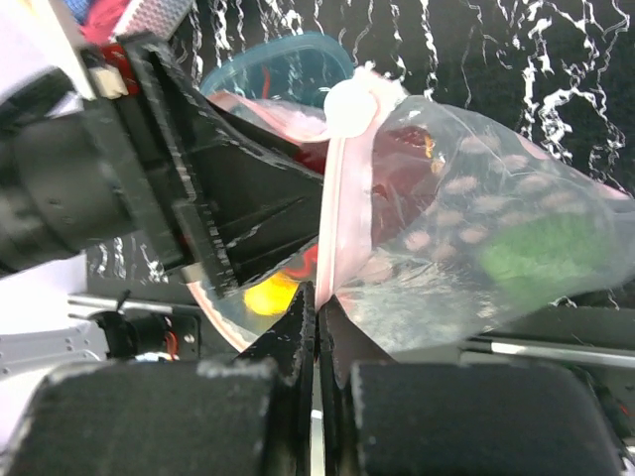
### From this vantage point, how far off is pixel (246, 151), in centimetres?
16.1 cm.

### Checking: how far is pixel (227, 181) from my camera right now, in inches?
Estimated at 6.4 in.

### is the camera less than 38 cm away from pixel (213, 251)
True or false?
true

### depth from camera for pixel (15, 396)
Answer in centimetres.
It's roughly 76.5 cm from the lens.

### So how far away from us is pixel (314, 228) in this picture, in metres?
Its depth is about 0.188 m.

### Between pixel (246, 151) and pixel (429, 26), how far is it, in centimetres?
About 39.0 cm apart.

